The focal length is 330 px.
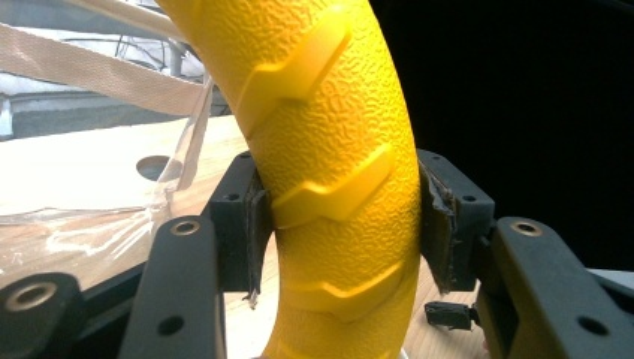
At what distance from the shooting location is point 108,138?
1.236ft

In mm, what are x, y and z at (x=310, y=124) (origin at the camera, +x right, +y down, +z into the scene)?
(-2, -13, 76)

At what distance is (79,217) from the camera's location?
0.288 m

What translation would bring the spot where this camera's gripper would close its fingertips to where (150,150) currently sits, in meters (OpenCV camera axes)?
(-0.203, -0.030, 0.277)

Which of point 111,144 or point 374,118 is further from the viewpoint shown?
point 111,144

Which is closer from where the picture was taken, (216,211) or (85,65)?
(216,211)

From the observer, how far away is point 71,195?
0.302 meters

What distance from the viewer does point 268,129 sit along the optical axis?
79 mm

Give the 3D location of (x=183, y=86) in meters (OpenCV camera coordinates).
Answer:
(-0.088, -0.061, 0.211)

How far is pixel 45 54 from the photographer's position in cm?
19.0

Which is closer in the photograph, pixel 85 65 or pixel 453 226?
pixel 453 226

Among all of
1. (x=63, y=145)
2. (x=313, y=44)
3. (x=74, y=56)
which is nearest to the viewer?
(x=313, y=44)

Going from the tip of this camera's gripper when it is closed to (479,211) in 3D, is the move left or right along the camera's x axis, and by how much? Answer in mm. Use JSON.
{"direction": "right", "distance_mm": 34}

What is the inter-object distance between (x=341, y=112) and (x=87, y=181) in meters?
0.340

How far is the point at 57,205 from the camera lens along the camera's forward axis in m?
0.289

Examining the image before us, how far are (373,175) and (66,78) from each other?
0.709ft

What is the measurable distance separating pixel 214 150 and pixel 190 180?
5.82 inches

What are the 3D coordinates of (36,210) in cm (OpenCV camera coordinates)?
(-24.3, 2.6, 27.9)

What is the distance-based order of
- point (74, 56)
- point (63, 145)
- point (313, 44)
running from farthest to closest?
point (63, 145)
point (74, 56)
point (313, 44)

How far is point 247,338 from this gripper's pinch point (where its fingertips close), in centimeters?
20.8

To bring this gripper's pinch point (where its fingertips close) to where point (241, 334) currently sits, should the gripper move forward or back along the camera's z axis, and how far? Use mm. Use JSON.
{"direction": "forward", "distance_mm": 151}

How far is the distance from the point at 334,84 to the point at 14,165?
1.214ft

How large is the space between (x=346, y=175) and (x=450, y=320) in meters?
0.297

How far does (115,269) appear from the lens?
262mm

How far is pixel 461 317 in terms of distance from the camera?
0.306 m

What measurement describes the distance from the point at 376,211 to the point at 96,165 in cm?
35.9

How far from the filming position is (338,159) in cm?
7.7
